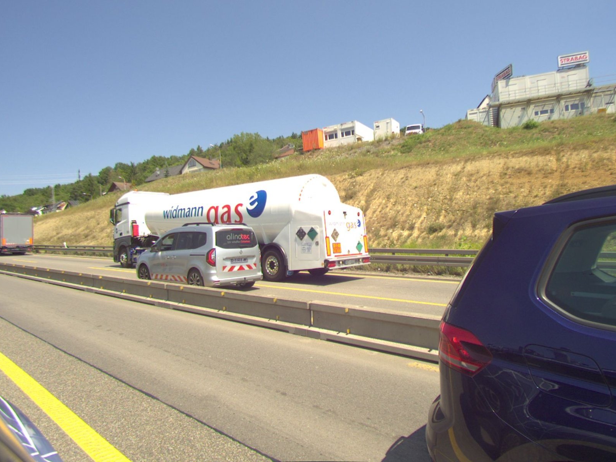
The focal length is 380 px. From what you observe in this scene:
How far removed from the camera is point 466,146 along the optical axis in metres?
34.7

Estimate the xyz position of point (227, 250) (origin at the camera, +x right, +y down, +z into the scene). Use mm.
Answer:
(-1909, 442, 9187)

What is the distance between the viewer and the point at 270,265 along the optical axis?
32.6 ft

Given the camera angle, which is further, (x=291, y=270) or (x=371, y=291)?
(x=291, y=270)

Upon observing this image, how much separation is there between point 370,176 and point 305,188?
1618 centimetres

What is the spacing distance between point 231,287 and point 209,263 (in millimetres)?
899

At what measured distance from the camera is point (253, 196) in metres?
13.2

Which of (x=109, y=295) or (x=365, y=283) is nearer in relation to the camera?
(x=109, y=295)

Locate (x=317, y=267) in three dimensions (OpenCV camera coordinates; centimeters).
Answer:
(27, 103, 1122)

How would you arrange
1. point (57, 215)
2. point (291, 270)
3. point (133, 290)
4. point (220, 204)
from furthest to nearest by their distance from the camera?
1. point (57, 215)
2. point (220, 204)
3. point (291, 270)
4. point (133, 290)

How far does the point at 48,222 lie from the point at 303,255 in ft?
255

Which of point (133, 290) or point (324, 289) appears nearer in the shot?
point (133, 290)

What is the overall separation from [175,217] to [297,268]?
7.26 metres

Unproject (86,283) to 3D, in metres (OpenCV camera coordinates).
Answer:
(-6.30, 1.45, 11.20)

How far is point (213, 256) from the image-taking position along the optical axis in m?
9.35

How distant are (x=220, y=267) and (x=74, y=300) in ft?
12.4

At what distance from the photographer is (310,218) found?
11343 millimetres

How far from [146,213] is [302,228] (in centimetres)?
1079

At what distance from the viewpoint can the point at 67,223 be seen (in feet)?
205

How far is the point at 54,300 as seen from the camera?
31.2 ft

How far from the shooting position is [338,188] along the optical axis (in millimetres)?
11974

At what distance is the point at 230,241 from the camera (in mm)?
9078

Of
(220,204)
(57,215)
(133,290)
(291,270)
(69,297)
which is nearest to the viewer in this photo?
(133,290)
